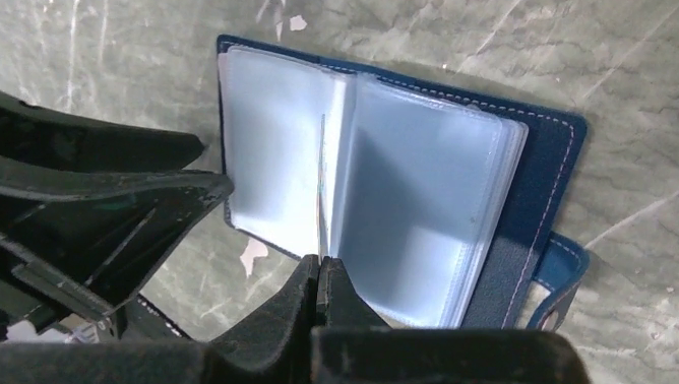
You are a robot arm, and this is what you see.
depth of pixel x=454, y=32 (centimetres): 15.1
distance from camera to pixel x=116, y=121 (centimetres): 29.5
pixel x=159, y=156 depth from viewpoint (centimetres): 23.8
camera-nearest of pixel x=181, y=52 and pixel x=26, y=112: pixel x=26, y=112
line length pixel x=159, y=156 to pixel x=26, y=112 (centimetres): 6.2
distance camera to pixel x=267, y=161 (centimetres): 21.6
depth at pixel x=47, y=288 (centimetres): 16.9
